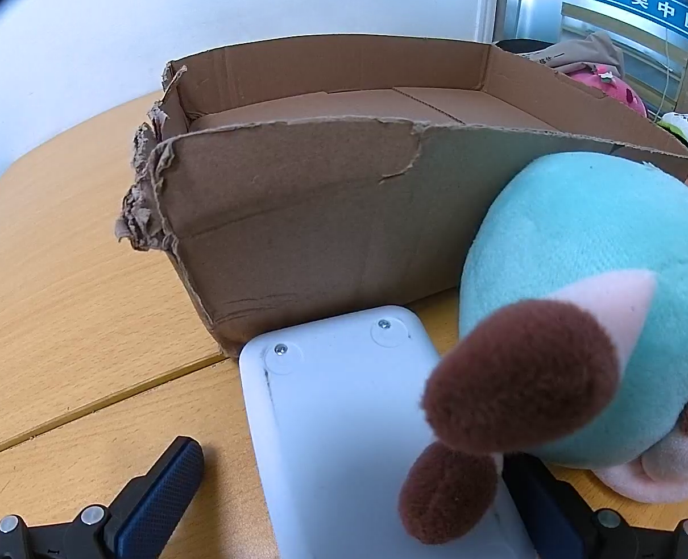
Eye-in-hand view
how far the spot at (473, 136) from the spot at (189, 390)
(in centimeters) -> 13
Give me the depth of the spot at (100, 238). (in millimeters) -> 199
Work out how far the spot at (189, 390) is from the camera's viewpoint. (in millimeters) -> 119
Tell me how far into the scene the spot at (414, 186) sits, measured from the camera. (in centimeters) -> 9
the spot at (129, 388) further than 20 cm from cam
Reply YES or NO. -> NO.
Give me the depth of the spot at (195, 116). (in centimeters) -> 29
